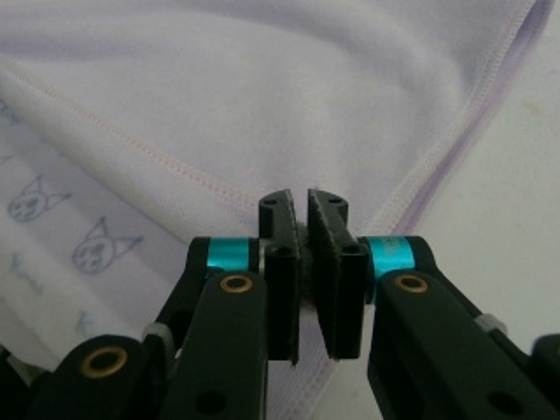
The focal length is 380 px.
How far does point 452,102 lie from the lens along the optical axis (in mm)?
185

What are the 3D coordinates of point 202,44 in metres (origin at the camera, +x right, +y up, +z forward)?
(-0.047, 0.099, 0.225)

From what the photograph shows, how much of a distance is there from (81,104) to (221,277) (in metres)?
0.174

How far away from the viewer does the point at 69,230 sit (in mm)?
161

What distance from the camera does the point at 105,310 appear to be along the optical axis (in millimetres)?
125

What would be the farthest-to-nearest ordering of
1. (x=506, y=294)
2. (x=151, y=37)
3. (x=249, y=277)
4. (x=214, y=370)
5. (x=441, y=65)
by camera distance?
1. (x=151, y=37)
2. (x=441, y=65)
3. (x=506, y=294)
4. (x=249, y=277)
5. (x=214, y=370)

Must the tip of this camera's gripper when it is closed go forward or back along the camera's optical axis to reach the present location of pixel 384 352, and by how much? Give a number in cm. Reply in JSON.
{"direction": "back", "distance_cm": 4.2}

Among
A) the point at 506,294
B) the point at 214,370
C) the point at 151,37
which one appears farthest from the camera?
the point at 151,37

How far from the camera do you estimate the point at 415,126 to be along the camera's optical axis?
0.587ft

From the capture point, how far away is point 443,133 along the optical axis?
0.176 m

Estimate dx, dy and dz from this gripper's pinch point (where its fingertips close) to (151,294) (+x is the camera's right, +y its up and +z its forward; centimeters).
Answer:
(-4.7, -2.3, 1.6)

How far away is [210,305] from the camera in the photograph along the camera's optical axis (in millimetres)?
64

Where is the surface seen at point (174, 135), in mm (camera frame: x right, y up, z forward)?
(-52, 36, 183)

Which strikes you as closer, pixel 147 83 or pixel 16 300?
pixel 16 300

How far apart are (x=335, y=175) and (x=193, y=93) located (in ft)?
0.302

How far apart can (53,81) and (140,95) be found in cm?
5.5

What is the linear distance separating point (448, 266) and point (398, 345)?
90 millimetres

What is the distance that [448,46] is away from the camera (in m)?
0.206

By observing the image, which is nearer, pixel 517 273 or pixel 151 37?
pixel 517 273

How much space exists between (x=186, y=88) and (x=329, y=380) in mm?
165

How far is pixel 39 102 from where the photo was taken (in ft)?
0.608

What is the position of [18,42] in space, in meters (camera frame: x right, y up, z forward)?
(-0.159, 0.102, 0.222)

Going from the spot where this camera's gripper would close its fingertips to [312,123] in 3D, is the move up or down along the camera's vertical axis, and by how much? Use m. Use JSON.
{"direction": "up", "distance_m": 0.047}

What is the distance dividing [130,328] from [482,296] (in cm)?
12.0

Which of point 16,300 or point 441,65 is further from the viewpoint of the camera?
point 441,65

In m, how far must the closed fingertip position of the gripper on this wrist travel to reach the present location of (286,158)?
0.065

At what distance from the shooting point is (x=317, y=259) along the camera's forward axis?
9.0cm
